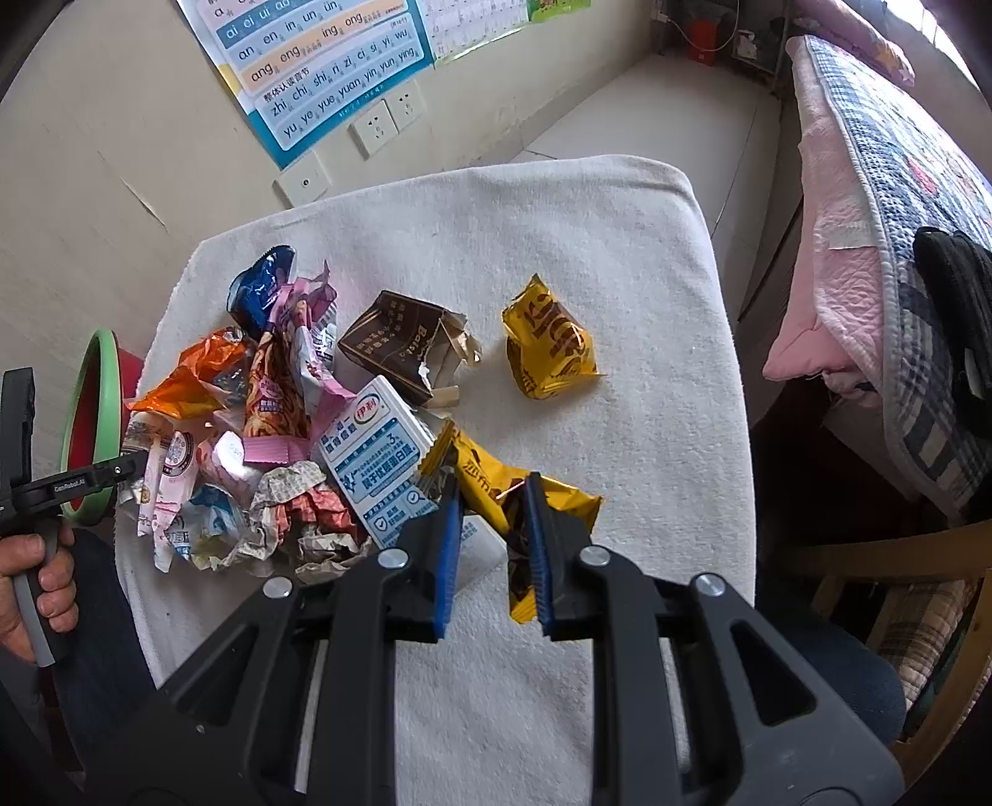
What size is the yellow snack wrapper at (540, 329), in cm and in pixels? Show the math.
Real span ~ 5.6 cm
Opposite edges: (524, 290), (565, 388)
Span in pixels = sqrt((565 - 524)**2 + (388 - 290)**2) = 106 px
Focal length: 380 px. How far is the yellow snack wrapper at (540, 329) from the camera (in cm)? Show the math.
Depth = focal length * real span / span in pixels = 380 * 5.6 / 106 = 20.1 cm
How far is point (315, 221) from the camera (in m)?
0.309
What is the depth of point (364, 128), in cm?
55.5
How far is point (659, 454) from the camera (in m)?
0.191
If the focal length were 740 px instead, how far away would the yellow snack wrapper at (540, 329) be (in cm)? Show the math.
Depth = focal length * real span / span in pixels = 740 * 5.6 / 106 = 39.1 cm
